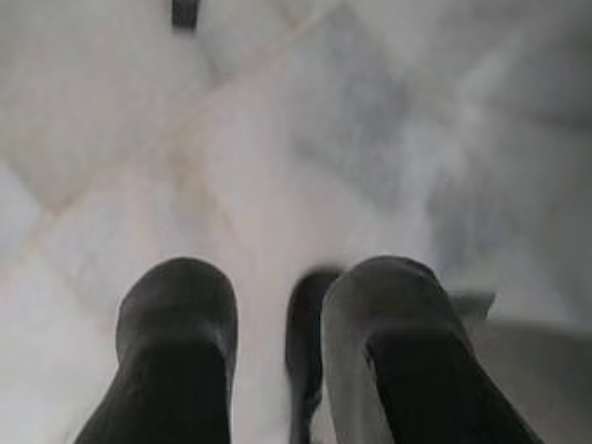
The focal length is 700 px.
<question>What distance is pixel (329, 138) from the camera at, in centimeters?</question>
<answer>62.4 centimeters, roughly.</answer>
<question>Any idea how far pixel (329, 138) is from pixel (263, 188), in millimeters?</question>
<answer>Approximately 73 millimeters.</answer>
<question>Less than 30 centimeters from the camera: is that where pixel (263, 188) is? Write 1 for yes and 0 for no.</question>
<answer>0</answer>
